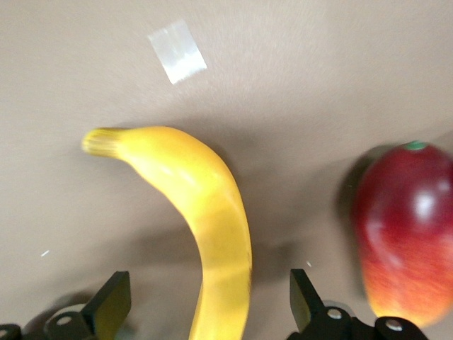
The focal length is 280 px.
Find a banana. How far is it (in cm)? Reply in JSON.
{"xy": [205, 212], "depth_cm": 15.2}
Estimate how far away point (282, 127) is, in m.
0.177
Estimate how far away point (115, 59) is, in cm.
16.2
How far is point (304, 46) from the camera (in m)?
0.166
